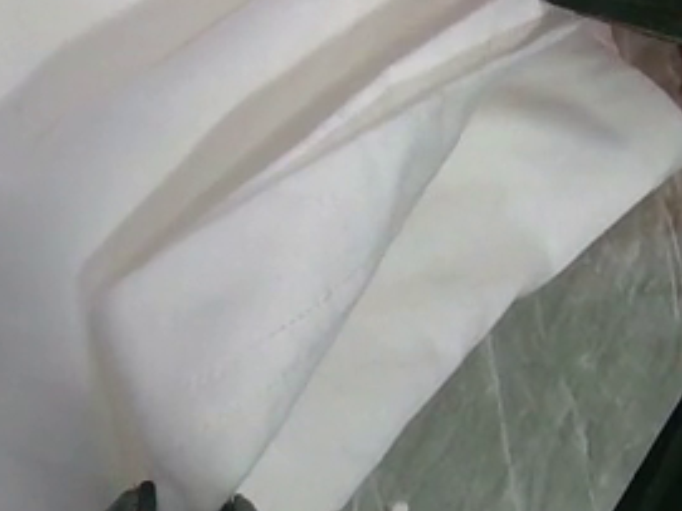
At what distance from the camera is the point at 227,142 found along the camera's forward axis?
0.176 m

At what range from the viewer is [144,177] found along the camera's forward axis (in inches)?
6.59

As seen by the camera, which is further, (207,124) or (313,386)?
(313,386)

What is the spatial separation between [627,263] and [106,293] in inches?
8.43

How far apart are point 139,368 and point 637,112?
17.0 cm

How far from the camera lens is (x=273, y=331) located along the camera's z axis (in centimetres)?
15.8

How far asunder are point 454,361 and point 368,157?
3.22 inches

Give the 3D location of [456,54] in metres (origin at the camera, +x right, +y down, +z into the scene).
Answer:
(0.021, -0.038, 0.199)

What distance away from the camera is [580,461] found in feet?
1.003

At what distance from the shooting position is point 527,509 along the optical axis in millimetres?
287

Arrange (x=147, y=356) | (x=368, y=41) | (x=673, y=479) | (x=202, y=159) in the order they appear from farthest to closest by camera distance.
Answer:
(x=673, y=479) → (x=368, y=41) → (x=202, y=159) → (x=147, y=356)

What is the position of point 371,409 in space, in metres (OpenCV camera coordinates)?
(0.007, 0.035, 0.223)

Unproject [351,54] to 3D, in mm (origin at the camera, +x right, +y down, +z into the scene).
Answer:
(1, -38, 196)

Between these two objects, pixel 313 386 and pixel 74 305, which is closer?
pixel 74 305

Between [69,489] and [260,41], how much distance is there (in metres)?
0.088

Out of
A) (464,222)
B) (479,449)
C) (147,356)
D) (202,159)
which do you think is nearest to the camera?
(147,356)

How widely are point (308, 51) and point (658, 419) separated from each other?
8.14 inches

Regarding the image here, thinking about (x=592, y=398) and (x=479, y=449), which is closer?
(x=479, y=449)

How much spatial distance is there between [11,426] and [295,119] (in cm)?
7.3

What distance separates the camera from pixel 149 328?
15.2 cm

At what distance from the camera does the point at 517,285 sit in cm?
26.1

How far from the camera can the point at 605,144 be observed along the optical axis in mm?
267

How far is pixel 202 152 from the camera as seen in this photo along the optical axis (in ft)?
0.571
